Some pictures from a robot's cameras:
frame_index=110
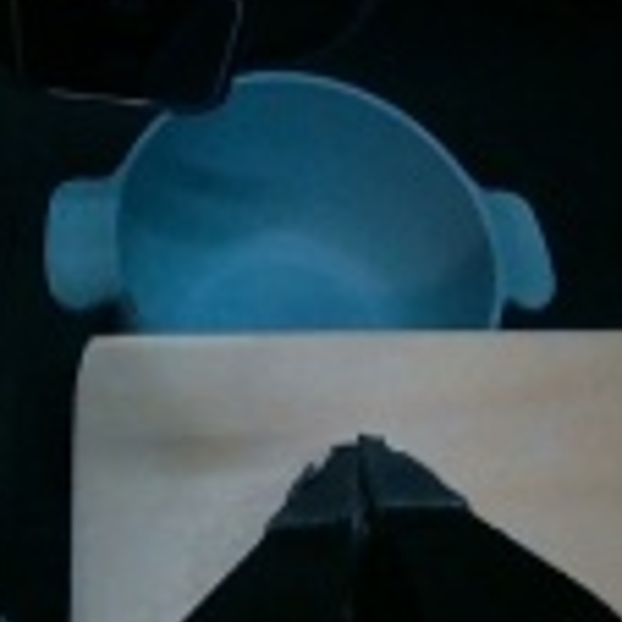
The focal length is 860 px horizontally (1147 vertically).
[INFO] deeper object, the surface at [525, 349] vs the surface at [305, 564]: The surface at [525, 349].
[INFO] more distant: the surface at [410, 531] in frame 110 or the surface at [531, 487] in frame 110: The surface at [531, 487] in frame 110.
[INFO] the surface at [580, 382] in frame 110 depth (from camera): 0.170 m.
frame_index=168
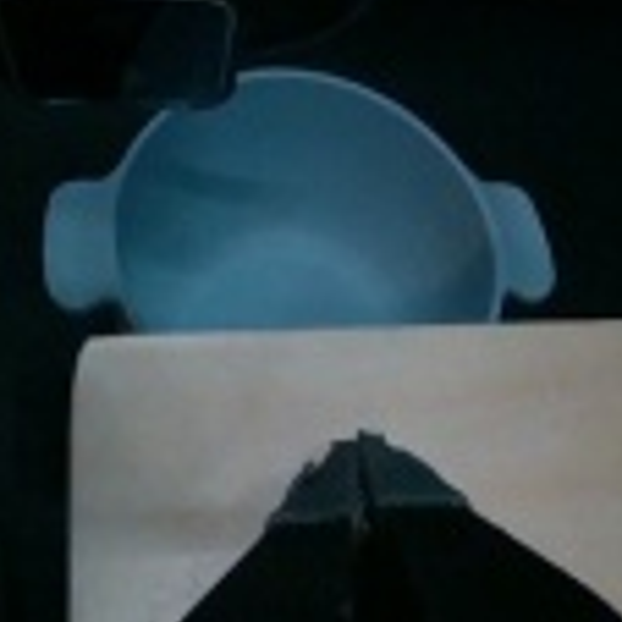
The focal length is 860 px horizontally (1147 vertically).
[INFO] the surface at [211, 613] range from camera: 0.091 m.
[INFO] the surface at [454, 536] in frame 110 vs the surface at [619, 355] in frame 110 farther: The surface at [619, 355] in frame 110.
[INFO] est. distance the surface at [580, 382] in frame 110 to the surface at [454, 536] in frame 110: 0.074 m.
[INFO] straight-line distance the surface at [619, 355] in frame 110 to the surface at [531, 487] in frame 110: 0.034 m.
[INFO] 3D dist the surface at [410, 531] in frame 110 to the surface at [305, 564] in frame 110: 0.015 m.
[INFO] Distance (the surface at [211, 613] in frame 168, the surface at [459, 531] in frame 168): 0.033 m.
